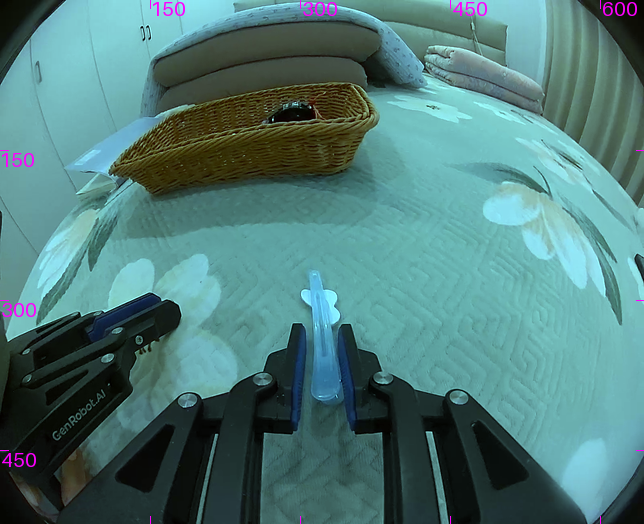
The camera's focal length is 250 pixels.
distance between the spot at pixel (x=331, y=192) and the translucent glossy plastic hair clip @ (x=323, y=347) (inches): 5.4
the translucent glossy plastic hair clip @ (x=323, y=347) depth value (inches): 4.6
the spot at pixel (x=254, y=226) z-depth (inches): 7.2
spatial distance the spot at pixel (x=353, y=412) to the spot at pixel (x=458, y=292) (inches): 4.2
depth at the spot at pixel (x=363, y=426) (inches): 2.6
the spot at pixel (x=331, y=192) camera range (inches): 8.1
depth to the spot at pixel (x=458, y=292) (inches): 5.4
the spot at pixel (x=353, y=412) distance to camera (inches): 2.7
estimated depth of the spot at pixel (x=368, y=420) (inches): 2.5
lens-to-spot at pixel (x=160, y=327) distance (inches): 4.7
